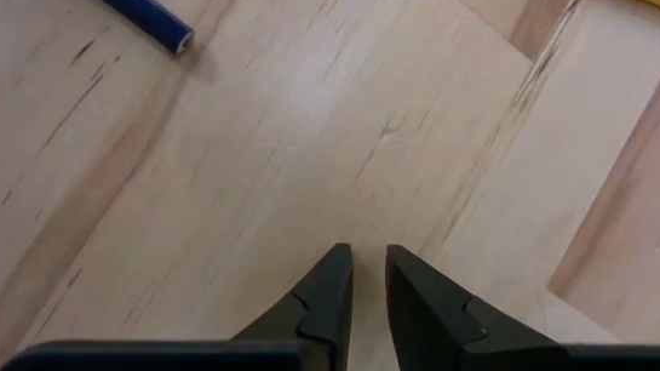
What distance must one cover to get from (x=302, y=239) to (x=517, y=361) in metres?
0.068

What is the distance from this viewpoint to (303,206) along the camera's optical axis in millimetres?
105

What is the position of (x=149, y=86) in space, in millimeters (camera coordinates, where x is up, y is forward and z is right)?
(24, 97, -44)

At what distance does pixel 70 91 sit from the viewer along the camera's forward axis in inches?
3.66

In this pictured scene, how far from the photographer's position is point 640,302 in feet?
0.430

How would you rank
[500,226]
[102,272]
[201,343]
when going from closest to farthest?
[201,343]
[102,272]
[500,226]

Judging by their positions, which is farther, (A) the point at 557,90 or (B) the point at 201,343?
(A) the point at 557,90

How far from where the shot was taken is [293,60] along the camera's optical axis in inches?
4.09

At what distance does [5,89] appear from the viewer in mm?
90

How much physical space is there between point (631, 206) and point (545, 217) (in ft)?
0.114

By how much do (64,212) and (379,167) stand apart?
79mm

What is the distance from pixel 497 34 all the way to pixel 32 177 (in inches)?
5.08

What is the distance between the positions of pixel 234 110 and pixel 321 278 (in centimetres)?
4.8

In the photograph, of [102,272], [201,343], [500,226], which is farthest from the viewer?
[500,226]

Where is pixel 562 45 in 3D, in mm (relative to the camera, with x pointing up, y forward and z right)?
(44, 122, 73)

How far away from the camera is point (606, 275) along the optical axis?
0.419 ft

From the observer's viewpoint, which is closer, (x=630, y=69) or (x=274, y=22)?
(x=274, y=22)

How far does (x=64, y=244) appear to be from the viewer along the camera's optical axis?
9.3 centimetres

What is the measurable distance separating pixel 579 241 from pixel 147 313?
13.1 centimetres

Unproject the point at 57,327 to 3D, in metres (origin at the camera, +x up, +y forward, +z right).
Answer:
(-0.034, 0.093, -0.065)

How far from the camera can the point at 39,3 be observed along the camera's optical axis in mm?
91

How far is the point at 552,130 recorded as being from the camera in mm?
122
